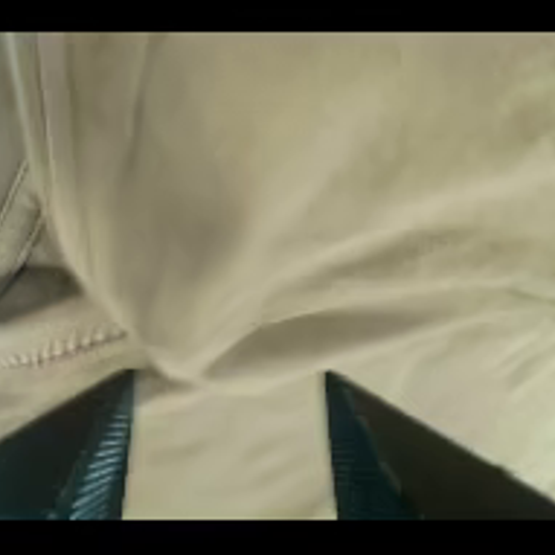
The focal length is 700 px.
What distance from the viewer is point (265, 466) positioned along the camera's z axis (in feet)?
0.941

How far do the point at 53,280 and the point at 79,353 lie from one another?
2.9cm

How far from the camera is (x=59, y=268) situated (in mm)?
191

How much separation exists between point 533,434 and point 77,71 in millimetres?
298

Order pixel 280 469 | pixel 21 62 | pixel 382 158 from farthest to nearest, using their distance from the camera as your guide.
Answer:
pixel 280 469
pixel 382 158
pixel 21 62

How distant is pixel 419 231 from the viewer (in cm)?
23.9

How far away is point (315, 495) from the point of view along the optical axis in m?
0.317

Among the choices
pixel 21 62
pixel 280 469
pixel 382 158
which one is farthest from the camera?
pixel 280 469

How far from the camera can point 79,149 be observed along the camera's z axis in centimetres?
17.2

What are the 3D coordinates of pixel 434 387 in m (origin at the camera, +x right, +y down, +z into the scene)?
(0.067, 0.047, 0.301)

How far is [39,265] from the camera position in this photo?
18.7 centimetres

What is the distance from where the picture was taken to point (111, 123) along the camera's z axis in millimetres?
171

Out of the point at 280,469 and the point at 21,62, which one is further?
the point at 280,469

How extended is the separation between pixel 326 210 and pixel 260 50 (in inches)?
2.35

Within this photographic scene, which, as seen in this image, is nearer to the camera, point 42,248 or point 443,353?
point 42,248

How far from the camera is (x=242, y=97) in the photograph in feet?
0.587

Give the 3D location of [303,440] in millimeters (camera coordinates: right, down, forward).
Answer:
(11, 67, 286)

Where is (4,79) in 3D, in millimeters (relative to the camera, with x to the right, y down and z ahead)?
(-61, -45, 154)

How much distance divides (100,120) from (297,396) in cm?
13.8

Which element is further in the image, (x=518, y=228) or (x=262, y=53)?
(x=518, y=228)

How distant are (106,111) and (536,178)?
0.494ft

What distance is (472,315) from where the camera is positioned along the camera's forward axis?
0.279m

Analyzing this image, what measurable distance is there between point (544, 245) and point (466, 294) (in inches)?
1.37
